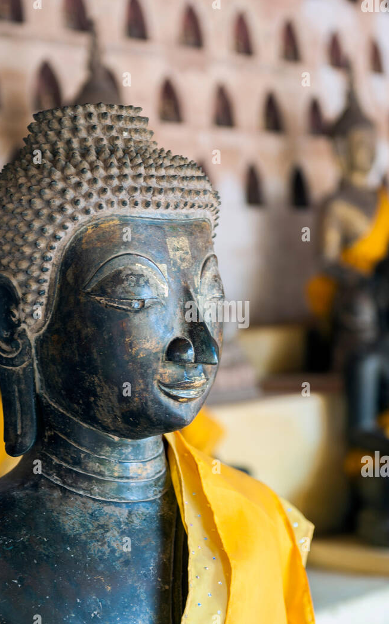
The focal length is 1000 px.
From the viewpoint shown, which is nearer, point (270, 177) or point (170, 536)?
point (170, 536)

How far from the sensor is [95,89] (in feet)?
17.0

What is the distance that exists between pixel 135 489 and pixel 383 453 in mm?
2869

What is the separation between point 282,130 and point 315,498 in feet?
10.3

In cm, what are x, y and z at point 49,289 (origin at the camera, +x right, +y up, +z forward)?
(-21, 3, 146)

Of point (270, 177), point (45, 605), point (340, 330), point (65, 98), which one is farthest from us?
point (270, 177)

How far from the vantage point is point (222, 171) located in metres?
6.41

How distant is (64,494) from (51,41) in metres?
4.57

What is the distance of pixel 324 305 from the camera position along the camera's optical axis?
5.59 meters

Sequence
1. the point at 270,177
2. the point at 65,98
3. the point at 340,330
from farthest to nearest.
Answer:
the point at 270,177 → the point at 65,98 → the point at 340,330

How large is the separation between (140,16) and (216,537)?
202 inches

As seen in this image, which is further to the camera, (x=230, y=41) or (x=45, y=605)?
(x=230, y=41)

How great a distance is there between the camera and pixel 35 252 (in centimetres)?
145

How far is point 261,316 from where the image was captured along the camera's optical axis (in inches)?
260

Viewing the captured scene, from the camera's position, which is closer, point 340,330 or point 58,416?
point 58,416

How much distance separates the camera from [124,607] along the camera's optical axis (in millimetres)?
1411

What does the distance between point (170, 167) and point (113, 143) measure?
0.31 ft

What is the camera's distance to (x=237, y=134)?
6.56 meters

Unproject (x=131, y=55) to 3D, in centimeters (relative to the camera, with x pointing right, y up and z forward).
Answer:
(-37, 152, 600)

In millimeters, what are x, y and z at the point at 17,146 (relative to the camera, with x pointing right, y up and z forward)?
(-946, 884, 5414)

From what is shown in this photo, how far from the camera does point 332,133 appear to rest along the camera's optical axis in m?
6.42

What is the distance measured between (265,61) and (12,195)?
551 cm

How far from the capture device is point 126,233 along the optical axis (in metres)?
1.44
